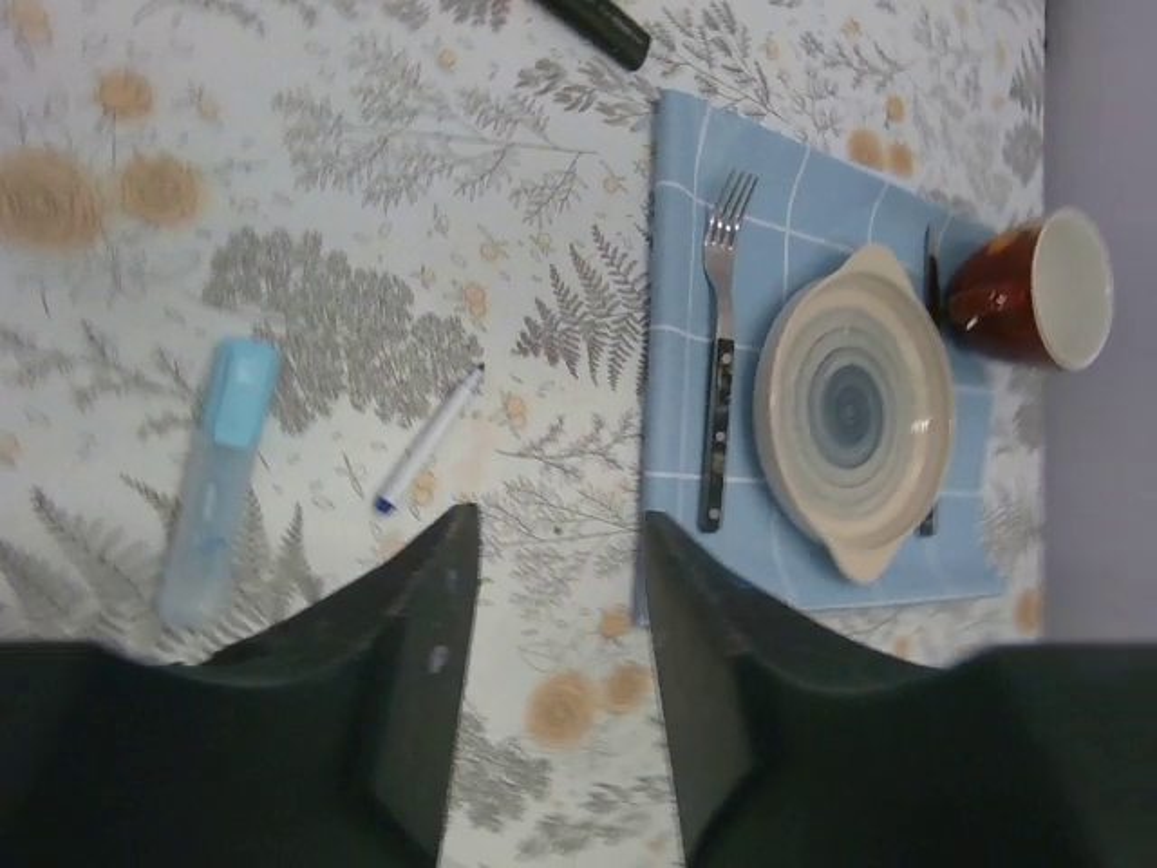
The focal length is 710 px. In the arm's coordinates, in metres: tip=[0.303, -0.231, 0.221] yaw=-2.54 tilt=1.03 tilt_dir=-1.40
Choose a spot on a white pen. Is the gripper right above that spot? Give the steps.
White pen: at (416, 456)
Spot straight below the gripper: (306, 484)
Offset right in the picture ≈ 0.048 m
Offset up in the picture ≈ 0.013 m
Picture right, in the arm's axes = (cos(yaw), sin(yaw)) = (cos(-2.54), sin(-2.54)) = (-0.824, -0.566)
Picture up, in the arm's axes = (-sin(yaw), cos(yaw)) = (0.566, -0.824)
Move = offset right × picture right + offset up × picture up = 0.048 × (-0.824, -0.566) + 0.013 × (0.566, -0.824) = (-0.032, -0.038) m
Target = tip + move = (0.303, -0.231) + (-0.032, -0.038) = (0.271, -0.269) m
Length of the move = √((-0.032)² + (-0.038)²) = 0.050 m
Lined up (within 0.02 m)? 0.050 ≥ 0.02, so no
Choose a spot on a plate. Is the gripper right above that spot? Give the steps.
Plate: at (854, 378)
Spot straight below the gripper: (306, 484)
Offset right in the picture ≈ 0.350 m
Offset up in the picture ≈ 0.066 m
Picture right, in the arm's axes = (cos(yaw), sin(yaw)) = (cos(-2.54), sin(-2.54)) = (-0.824, -0.566)
Picture up, in the arm's axes = (-sin(yaw), cos(yaw)) = (0.566, -0.824)
Move = offset right × picture right + offset up × picture up = 0.350 × (-0.824, -0.566) + 0.066 × (0.566, -0.824) = (-0.251, -0.252) m
Target = tip + move = (0.303, -0.231) + (-0.251, -0.252) = (0.052, -0.483) m
Length of the move = √((-0.251)² + (-0.252)²) = 0.356 m
Lined up (within 0.02 m)? 0.356 ≥ 0.02, so no
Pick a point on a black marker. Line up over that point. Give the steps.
Black marker: at (620, 40)
Spot straight below the gripper: (306, 484)
Offset right in the picture ≈ 0.159 m
Offset up in the picture ≈ 0.242 m
Picture right, in the arm's axes = (cos(yaw), sin(yaw)) = (cos(-2.54), sin(-2.54)) = (-0.824, -0.566)
Picture up, in the arm's axes = (-sin(yaw), cos(yaw)) = (0.566, -0.824)
Move = offset right × picture right + offset up × picture up = 0.159 × (-0.824, -0.566) + 0.242 × (0.566, -0.824) = (0.006, -0.289) m
Target = tip + move = (0.303, -0.231) + (0.006, -0.289) = (0.309, -0.520) m
Length of the move = √(0.006² + (-0.289)²) = 0.289 m
Already lined up (within 0.02 m)? 0.289 ≥ 0.02, so no
